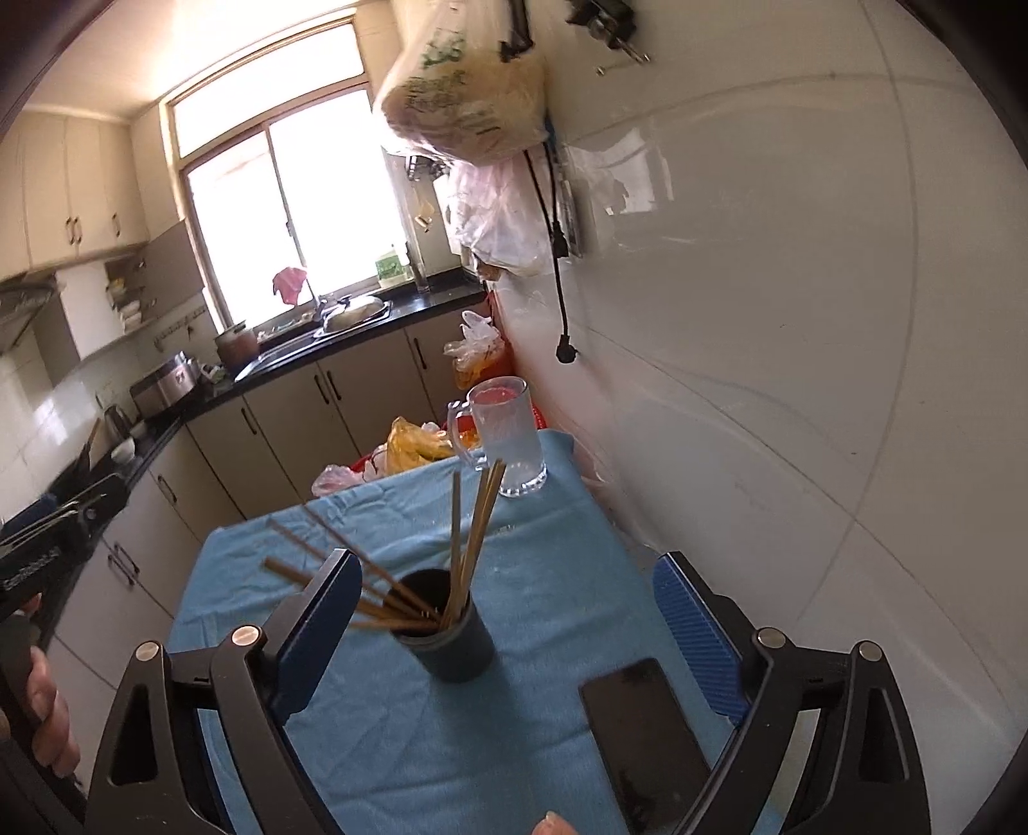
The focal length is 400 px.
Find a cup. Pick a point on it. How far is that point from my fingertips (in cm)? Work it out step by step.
Where the fingertips would meet: pixel (509, 553), depth ≈ 12.9 cm
Cup: pixel (505, 395), depth ≈ 52.8 cm
Ahead = object depth - fingertip depth = 52.8 - 12.9 = 39.9 cm
Right of the fingertips ≈ -0.3 cm
Down from the fingertips ≈ -10.1 cm
Straight-line distance = √(ahead² + right² + down²) = √(39.9² + (-0.3)² + (-10.1)²) = 41.2 cm
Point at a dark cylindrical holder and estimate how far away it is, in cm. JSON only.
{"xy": [458, 653], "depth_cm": 30.6}
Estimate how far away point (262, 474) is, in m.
1.54
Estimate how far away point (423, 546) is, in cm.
50.3
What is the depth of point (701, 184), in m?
0.25
